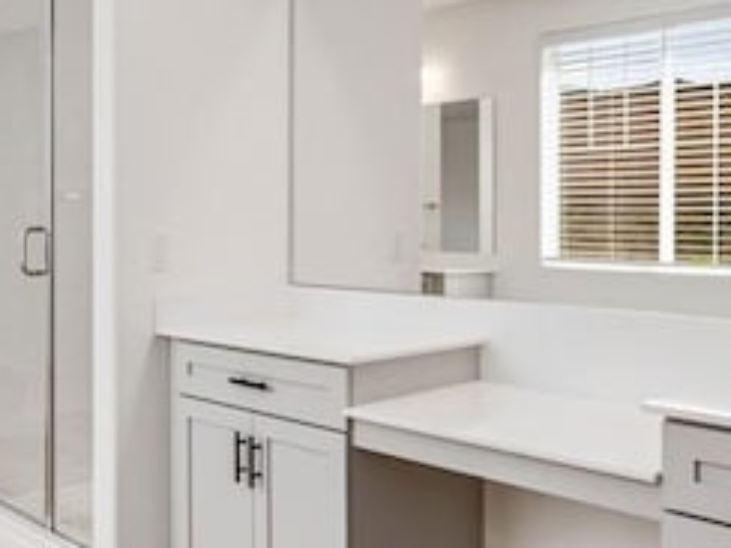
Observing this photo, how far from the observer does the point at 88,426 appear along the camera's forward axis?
3180 millimetres

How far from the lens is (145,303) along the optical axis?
8.69 ft

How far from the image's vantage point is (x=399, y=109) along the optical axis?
275cm

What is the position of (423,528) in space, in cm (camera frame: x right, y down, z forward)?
(13, 63, 241)

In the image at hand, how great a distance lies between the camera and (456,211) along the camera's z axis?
2634 mm

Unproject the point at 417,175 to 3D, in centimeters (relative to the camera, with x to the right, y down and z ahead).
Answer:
(13, -29, 270)

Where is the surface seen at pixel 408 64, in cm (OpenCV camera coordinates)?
(11, -61, 271)

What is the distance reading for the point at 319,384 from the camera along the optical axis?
2282mm

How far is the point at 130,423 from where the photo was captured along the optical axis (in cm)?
262

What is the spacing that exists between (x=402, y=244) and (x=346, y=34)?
685 mm

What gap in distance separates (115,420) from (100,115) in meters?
0.88

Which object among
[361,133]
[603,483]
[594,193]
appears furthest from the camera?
[361,133]

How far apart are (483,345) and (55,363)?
1550 millimetres

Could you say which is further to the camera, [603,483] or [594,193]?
[594,193]

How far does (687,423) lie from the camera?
5.66 feet

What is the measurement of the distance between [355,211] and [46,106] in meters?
1.20

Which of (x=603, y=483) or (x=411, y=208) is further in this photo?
(x=411, y=208)

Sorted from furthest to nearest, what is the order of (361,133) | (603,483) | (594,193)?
(361,133)
(594,193)
(603,483)

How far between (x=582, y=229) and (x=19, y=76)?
2.06 meters

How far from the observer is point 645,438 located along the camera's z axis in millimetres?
2061

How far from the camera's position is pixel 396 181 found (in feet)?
9.05

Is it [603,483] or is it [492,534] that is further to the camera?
[492,534]

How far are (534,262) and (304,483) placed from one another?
2.69 ft
